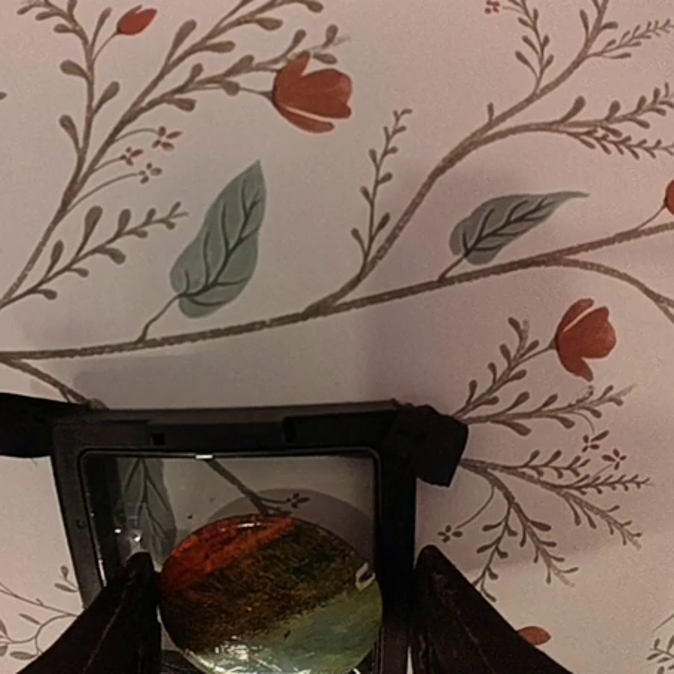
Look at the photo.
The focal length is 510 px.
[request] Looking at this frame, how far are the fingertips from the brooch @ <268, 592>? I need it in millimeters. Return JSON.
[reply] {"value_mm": 13}
